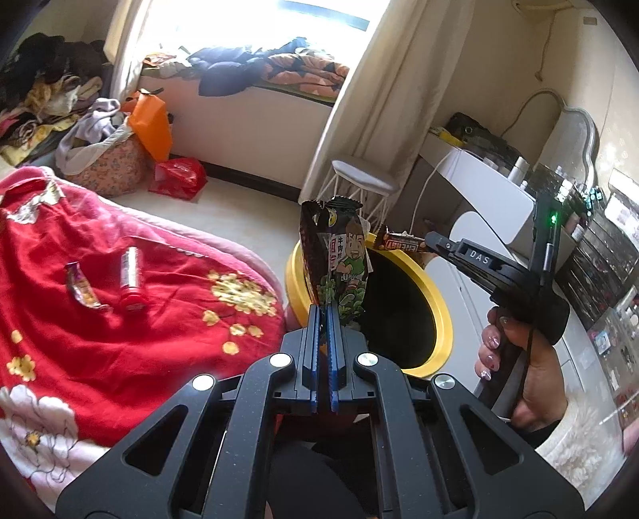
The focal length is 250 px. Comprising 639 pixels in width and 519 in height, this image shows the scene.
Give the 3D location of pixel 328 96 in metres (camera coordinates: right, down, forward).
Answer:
(0.050, -0.852, 1.126)

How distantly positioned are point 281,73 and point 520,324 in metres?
1.427

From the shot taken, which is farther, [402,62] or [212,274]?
[402,62]

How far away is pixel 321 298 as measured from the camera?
0.127m

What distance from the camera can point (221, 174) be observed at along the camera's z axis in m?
1.461

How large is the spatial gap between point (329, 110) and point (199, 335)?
51.30 inches

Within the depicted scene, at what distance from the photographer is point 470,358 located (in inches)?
19.17

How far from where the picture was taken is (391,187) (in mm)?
1035

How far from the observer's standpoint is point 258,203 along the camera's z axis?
142.1 centimetres

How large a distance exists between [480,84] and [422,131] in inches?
20.43

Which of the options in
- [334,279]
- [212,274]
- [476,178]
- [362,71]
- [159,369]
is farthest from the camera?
[362,71]

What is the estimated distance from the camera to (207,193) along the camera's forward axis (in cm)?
133.2

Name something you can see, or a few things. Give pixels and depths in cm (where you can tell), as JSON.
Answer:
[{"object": "red can", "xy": [132, 278], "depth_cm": 21.4}, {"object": "small purple wrapper", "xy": [82, 286]}, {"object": "dark green snack bag", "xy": [340, 256], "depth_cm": 13.3}, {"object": "yellow-rimmed black bin", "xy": [438, 299], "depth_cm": 37.9}, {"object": "red flowered blanket", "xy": [120, 339], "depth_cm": 17.2}]

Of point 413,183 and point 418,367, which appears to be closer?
point 418,367

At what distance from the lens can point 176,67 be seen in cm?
100.6

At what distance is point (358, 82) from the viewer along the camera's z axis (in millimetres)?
915

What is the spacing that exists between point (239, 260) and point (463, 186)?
0.777 metres

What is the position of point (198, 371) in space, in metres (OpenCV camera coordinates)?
(-0.110, 0.106, 0.186)
